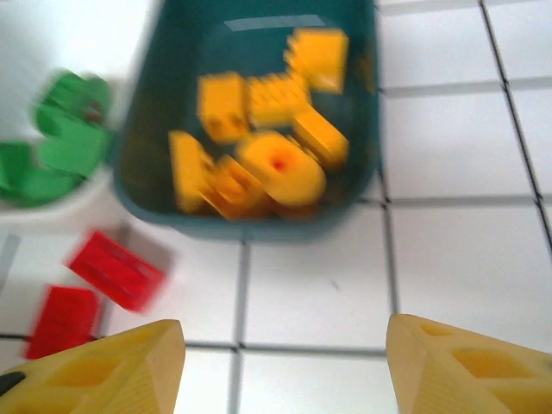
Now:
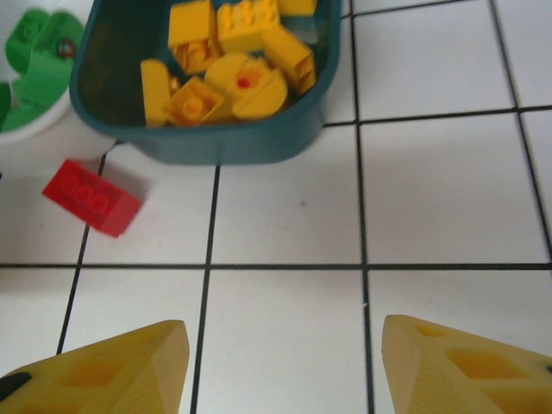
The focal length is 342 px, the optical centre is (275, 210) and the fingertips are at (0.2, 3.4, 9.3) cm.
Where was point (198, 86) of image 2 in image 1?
[235, 168]
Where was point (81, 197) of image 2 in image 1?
[108, 272]
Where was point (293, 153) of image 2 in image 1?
[324, 233]
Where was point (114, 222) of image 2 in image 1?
[141, 298]
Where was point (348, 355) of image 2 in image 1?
out of view
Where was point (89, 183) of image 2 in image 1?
[116, 256]
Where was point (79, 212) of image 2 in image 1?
[104, 286]
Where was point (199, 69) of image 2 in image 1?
[228, 140]
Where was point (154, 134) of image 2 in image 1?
[195, 222]
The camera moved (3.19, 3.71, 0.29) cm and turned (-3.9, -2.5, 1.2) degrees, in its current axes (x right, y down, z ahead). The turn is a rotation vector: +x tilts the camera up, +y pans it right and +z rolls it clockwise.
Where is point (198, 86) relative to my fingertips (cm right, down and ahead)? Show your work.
Same point in image 1: (235, 168)
Lens distortion: small
With the camera's turn undone = (235, 168) rotated by (3.9, 2.5, -1.2) degrees = (249, 145)
Shift in y = 145 - 86 = 59 px
Pixels from centre = 145 - 210 = -65 px
Depth = (focal length * move down - pixels from centre * move ahead) / shift = (342 * 3.71 - (-65) * 0.29) / 59 = (1268.82 - (-18.85)) / 59 = 1287.67 / 59 = 21.8 cm
Right of the camera = (x - centre x) * depth / focal length = (198 - 275) * 21.8 / 342 = -4.9 cm
Down from the camera = (y - centre y) * depth / focal length = (86 - 210) * 21.8 / 342 = -7.9 cm
Offset = (right, down, depth) - fingertips = (-4.9, -7.9, 21.8) - (0.2, 3.4, 9.3) = (-5.1, -11.3, 12.5) cm
Would the fingertips close on that exact spot? no
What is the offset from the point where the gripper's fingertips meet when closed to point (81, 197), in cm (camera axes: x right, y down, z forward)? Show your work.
Same point in image 1: (108, 272)
Lens distortion: small
With the camera's turn undone = (108, 272) rotated by (3.9, 2.5, -1.2) degrees = (129, 250)
Shift in y = 250 - 197 = 53 px
Pixels from centre = 250 - 210 = 40 px
Depth = (focal length * move down - pixels from centre * move ahead) / shift = (342 * 3.71 - 40 * 0.29) / 53 = (1268.82 - 11.6) / 53 = 1257.22 / 53 = 23.7 cm
Right of the camera ~ -13.6 cm
Down from the camera ~ -0.9 cm
Offset = (right, down, depth) - fingertips = (-13.6, -0.9, 23.7) - (0.2, 3.4, 9.3) = (-13.8, -4.3, 14.4) cm
Would the fingertips close on that exact spot? no
